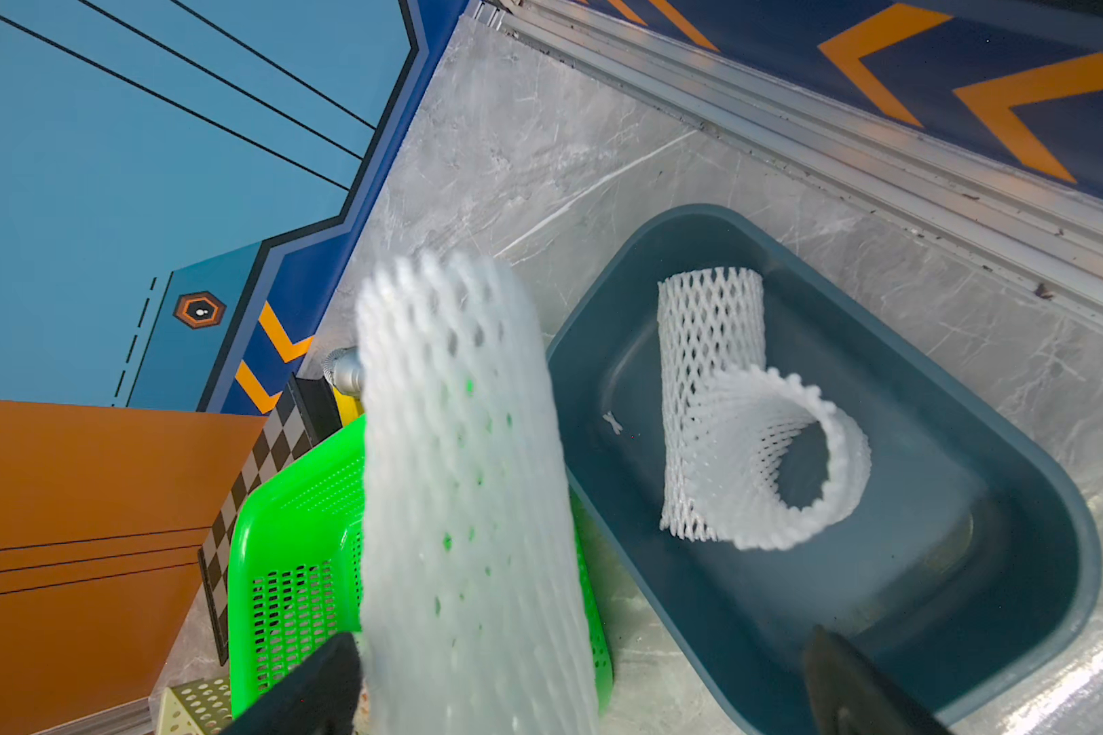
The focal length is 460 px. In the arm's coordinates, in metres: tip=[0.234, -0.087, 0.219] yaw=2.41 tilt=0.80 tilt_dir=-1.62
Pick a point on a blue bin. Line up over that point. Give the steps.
Blue bin: at (969, 598)
Where the gripper would land: (781, 534)
Gap right in the image ~ 0.083 m
Gap up in the image ~ -0.019 m
Image right, in the arm's axes = (cos(yaw), sin(yaw)) = (cos(2.41), sin(2.41)) = (-0.744, 0.668)
Image up, in the arm's axes = (-sin(yaw), cos(yaw)) = (-0.668, -0.744)
Move = gap right * image right + gap up * image up = 0.083 * (-0.744, 0.668) + (-0.019) * (-0.668, -0.744) = (-0.049, 0.070) m
New position = tip + move = (0.234, -0.087) + (-0.049, 0.070) = (0.185, -0.017) m
Length of the move = sqrt((-0.049)**2 + 0.070**2) = 0.085 m
Lined up before the move (within 0.02 m)? 0.085 >= 0.02, so no
